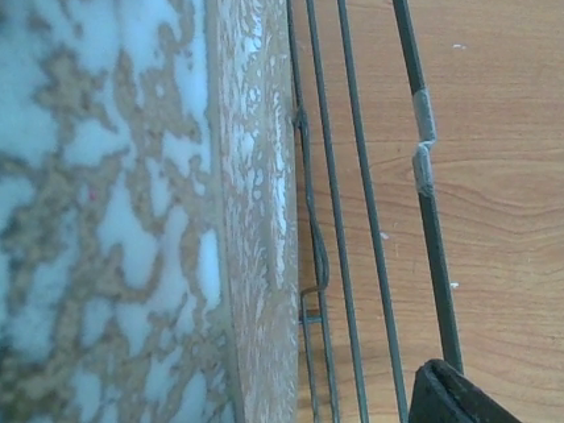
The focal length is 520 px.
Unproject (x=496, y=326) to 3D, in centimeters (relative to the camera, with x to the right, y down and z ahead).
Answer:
(12.1, 6.5, 29.7)

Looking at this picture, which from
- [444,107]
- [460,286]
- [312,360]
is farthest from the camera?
[444,107]

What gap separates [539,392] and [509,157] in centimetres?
13.7

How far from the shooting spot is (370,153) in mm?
310

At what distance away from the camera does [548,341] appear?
11.80 inches

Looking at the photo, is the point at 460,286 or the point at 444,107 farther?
the point at 444,107

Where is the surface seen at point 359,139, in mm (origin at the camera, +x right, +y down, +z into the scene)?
(45, -43, 304)

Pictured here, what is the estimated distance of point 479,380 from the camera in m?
0.29

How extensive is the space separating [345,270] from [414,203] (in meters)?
0.06

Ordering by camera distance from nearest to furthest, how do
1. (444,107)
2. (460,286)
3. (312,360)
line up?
(312,360) → (460,286) → (444,107)

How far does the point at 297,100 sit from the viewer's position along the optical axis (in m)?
0.31

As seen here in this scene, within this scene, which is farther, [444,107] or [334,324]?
[444,107]

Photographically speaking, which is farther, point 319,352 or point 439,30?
point 439,30

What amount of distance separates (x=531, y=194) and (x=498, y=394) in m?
0.12

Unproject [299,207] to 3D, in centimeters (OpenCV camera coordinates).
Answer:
(1.0, -0.2, 29.6)

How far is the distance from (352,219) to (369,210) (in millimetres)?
11

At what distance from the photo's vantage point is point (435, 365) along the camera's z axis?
0.09 m

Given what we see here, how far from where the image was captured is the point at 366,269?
0.29m

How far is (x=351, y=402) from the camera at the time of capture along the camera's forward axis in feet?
0.91

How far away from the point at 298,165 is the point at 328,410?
0.14 metres

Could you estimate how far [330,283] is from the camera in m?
0.29

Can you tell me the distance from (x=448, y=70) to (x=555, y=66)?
0.07 m

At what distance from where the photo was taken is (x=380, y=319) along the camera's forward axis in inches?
11.34
